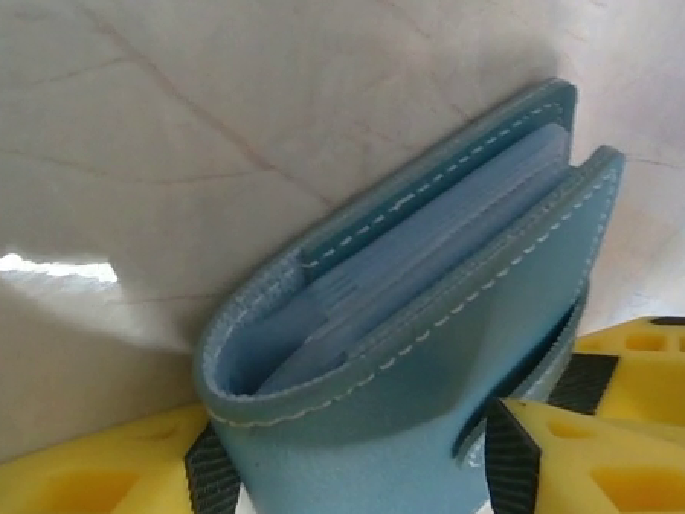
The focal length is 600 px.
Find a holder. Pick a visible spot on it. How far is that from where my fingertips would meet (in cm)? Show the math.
Where the fingertips would meet: at (364, 429), depth ≈ 9.3 cm
Holder: at (383, 368), depth ≈ 7.4 cm
Ahead = object depth - fingertip depth = 7.4 - 9.3 = -1.9 cm
Right of the fingertips ≈ 0.2 cm
Down from the fingertips ≈ -1.5 cm
Straight-line distance = sqrt(ahead^2 + right^2 + down^2) = sqrt((-1.9)^2 + 0.2^2 + (-1.5)^2) = 2.4 cm
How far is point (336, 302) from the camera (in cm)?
8.2
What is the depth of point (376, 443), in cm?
8.5
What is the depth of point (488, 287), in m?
0.082
